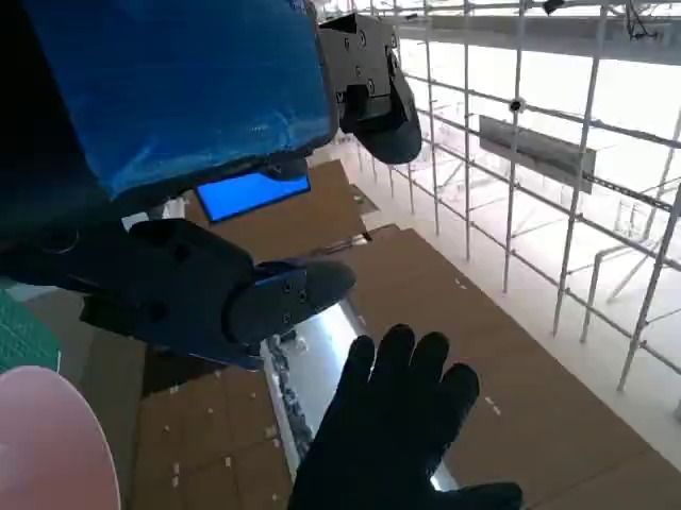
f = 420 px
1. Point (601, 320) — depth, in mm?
Approximately 2851 mm.
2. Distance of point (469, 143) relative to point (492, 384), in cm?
Approximately 243.0 cm.
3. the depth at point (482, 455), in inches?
Approximately 83.9 in.
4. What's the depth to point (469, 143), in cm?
Approximately 400.1 cm.
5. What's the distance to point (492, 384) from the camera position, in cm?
Approximately 246.0 cm.
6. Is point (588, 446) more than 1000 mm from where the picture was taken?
Yes.
